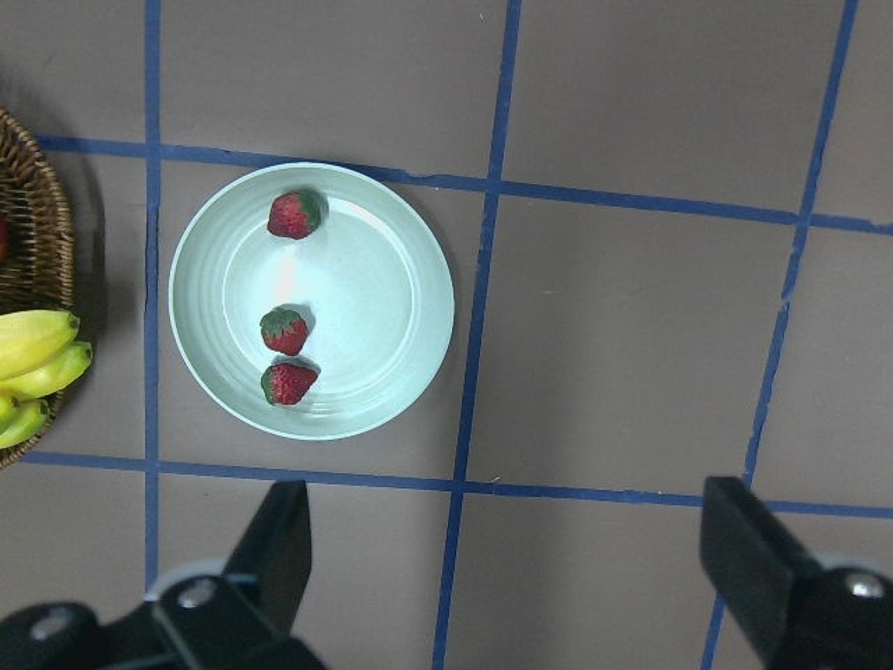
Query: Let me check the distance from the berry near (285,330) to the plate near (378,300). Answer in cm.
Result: 6.9cm
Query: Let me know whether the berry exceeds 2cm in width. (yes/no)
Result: Yes
